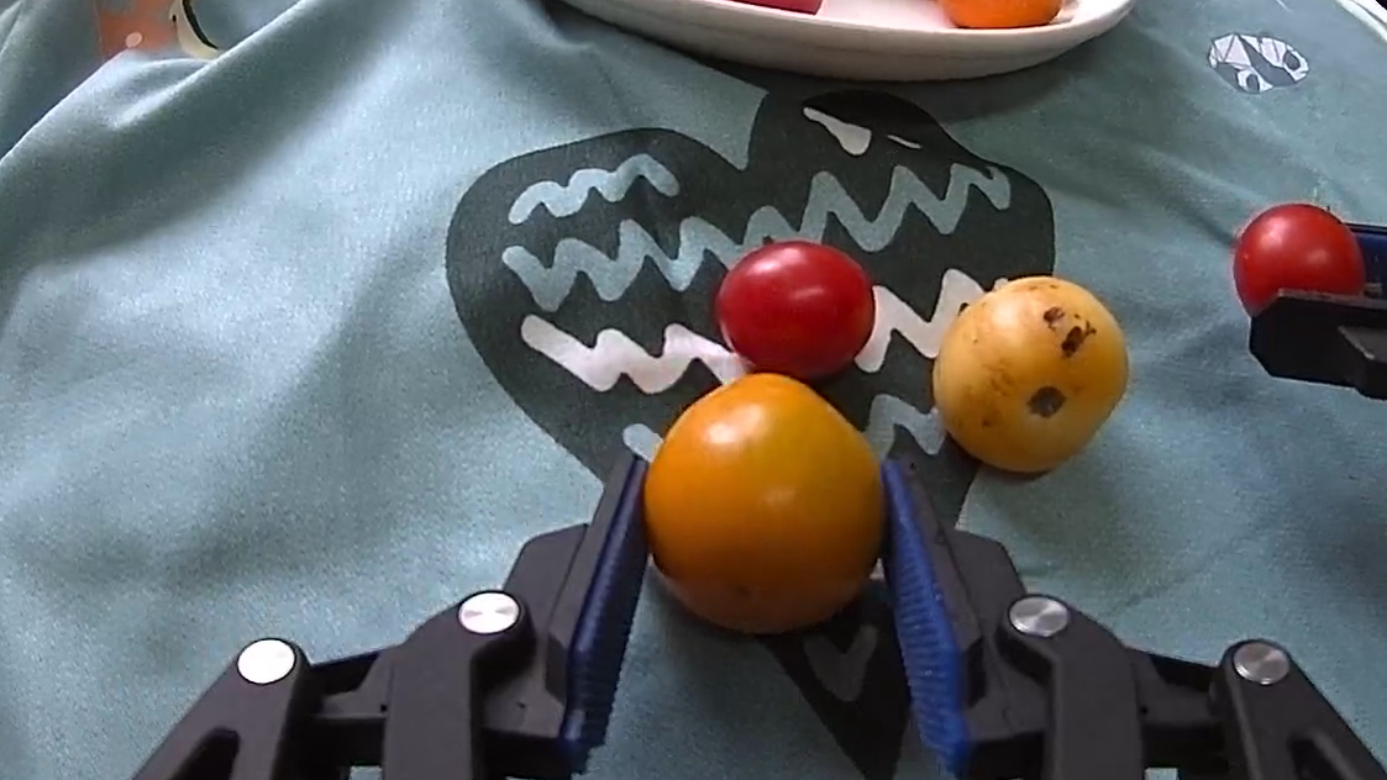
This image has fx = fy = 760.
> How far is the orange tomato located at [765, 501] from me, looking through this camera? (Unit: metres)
0.103 metres.
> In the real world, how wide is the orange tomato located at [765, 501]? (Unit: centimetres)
3.7 centimetres.
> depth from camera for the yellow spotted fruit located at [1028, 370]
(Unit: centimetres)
12.9 centimetres.
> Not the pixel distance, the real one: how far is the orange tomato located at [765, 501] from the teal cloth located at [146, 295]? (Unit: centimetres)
15.3 centimetres.
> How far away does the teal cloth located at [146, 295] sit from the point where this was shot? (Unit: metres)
0.137 metres.
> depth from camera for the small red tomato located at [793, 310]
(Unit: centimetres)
14.2 centimetres.
